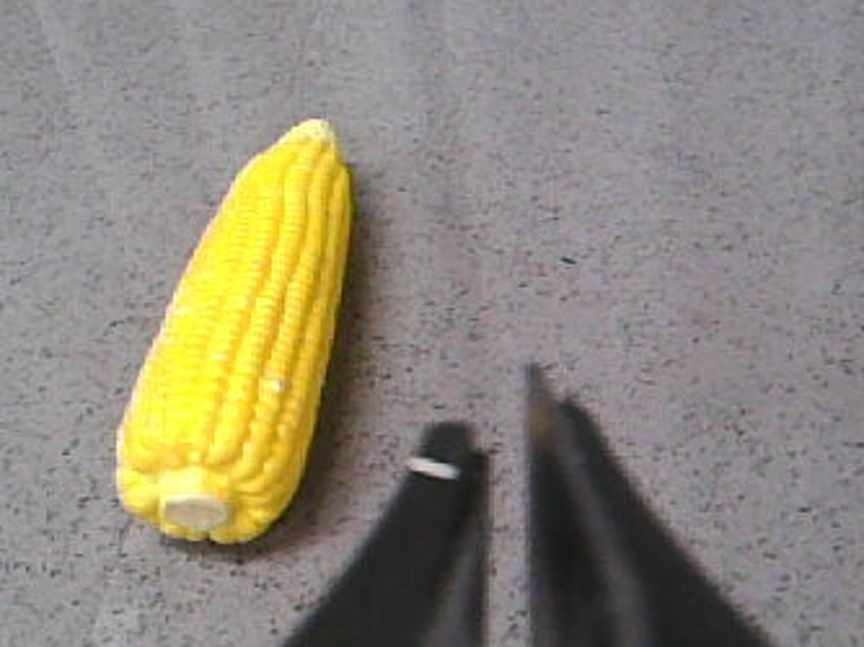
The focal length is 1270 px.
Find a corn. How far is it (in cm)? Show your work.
Location: (241, 340)
Endpoints: (171, 303), (331, 357)
Apparent size = √((331 − 171)² + (357 − 303)²) = 169 px
Real size ≈ 4.8 cm
Depth = focal length × real size ÷ apparent size = 1270 × 4.8 ÷ 169 = 36.1 cm
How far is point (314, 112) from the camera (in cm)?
53.9
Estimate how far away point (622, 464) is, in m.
0.100
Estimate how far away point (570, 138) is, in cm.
50.3
